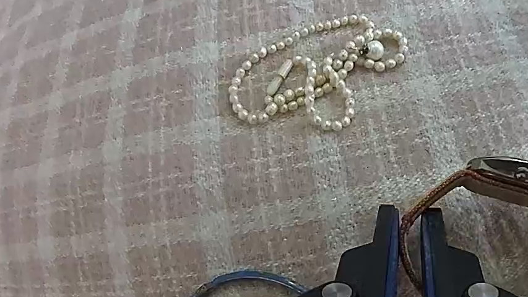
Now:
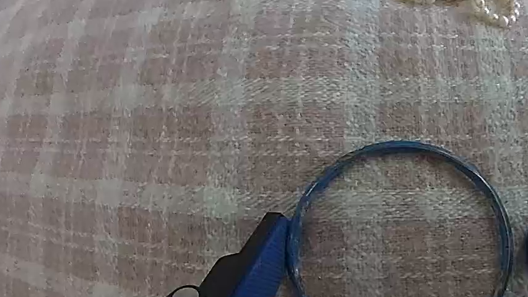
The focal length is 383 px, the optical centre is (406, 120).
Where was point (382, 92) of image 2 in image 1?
[231, 225]
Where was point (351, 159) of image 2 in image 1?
[215, 291]
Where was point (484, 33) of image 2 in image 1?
[318, 144]
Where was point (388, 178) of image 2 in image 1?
out of view
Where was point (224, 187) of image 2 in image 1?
out of view
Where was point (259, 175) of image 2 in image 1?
out of view
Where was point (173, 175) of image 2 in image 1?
out of view
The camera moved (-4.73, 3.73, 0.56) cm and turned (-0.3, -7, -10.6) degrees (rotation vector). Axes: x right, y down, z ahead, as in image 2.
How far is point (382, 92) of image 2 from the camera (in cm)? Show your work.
In image 1: (231, 225)
Lens distortion: too large to triangulate
Depth by eye ~ 13.1 cm
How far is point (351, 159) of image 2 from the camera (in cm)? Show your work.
In image 1: (215, 291)
Lens distortion: too large to triangulate
Depth by eye ~ 12.1 cm
